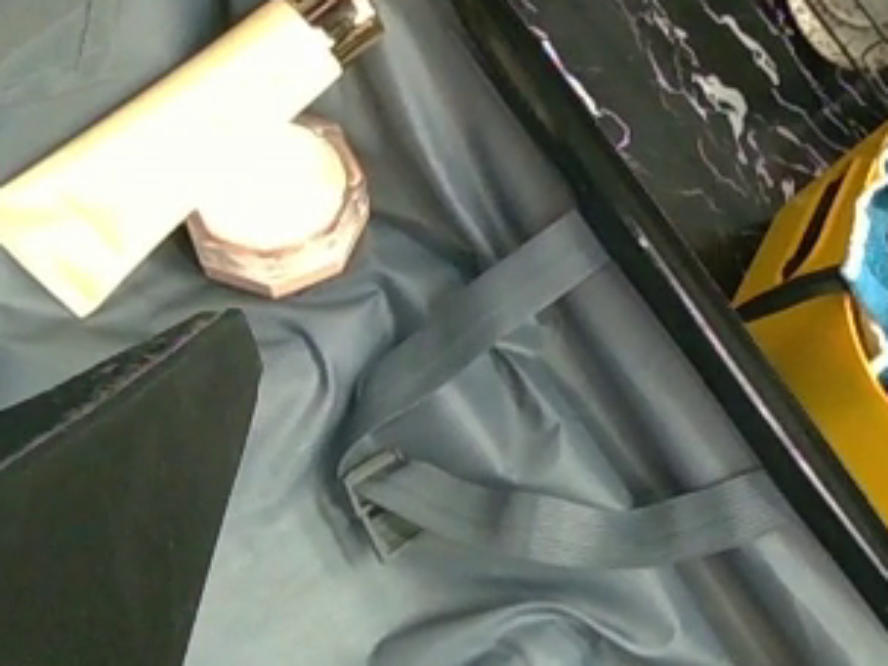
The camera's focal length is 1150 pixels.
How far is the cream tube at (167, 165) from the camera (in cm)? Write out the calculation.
Actual size ≈ 14.3 cm
Edges: (21, 265), (377, 22)
Size in pixels = √((377 - 21)² + (265 - 22)²) = 431 px
Distance from the camera = focal length × actual size / size in pixels = 1150 × 14.3 / 431 = 38.2 cm
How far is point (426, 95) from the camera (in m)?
0.419
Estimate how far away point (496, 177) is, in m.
0.423
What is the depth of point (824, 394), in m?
0.452
